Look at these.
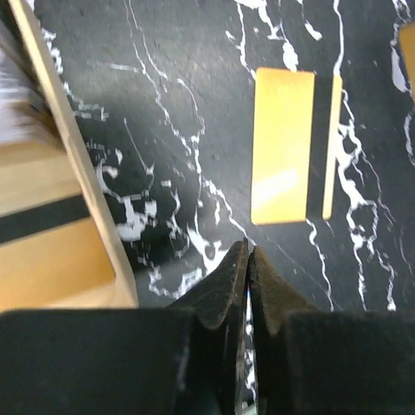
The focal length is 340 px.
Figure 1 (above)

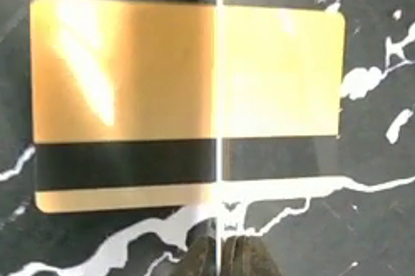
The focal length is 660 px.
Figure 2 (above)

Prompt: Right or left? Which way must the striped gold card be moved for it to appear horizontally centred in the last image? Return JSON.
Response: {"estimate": "right"}

